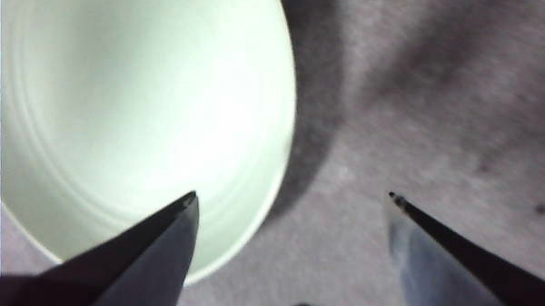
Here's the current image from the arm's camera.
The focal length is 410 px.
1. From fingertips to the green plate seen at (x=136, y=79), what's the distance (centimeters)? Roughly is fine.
Looks like 12cm.
